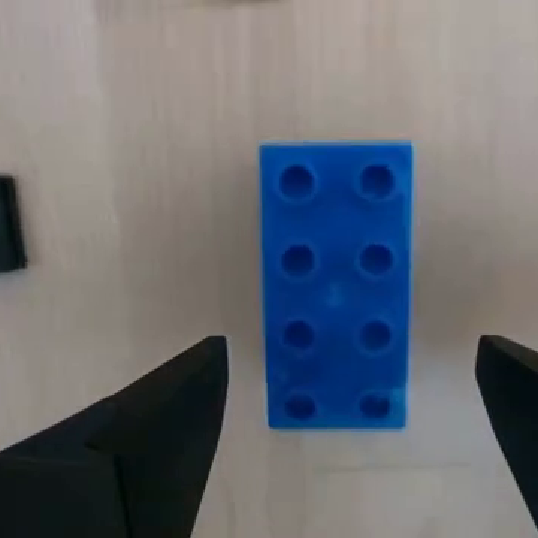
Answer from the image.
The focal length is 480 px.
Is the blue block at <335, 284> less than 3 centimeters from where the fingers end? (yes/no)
Yes
